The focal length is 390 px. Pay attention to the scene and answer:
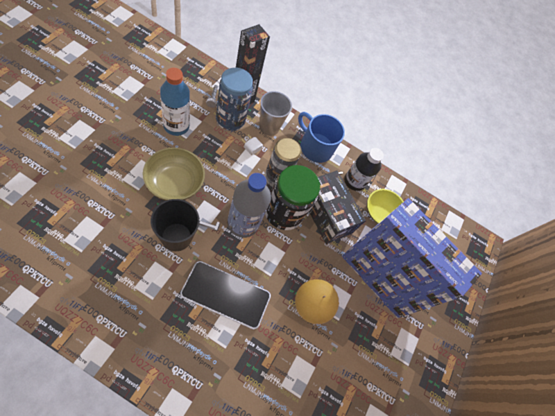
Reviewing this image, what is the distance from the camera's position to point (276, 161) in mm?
755

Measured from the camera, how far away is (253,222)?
728mm

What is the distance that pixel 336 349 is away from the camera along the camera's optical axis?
29.25 inches

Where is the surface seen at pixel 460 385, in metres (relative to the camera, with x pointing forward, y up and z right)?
(0.785, -0.355, 0.367)

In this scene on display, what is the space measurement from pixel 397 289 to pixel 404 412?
224 mm

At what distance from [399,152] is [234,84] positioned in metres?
1.610

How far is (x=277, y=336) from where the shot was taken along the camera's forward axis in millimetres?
730

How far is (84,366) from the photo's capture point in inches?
25.47

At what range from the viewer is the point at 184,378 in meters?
0.670

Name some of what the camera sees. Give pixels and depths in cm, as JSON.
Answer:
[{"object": "can", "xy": [282, 159], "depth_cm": 73.9}, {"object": "box", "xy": [252, 54], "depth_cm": 78.1}, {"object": "bottle", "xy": [248, 206], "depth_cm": 67.4}, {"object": "cup", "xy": [275, 107], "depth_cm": 89.9}]

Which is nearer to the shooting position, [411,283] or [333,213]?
[411,283]

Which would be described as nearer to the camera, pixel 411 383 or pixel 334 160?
pixel 411 383

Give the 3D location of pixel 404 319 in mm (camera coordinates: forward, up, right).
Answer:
(796, -226, 257)

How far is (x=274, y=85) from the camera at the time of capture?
2209 millimetres

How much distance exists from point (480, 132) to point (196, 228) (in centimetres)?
224.6

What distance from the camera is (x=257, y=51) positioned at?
2.570 ft

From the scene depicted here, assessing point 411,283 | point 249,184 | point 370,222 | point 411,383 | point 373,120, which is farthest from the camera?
point 373,120

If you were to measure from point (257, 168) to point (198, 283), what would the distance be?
0.287 metres
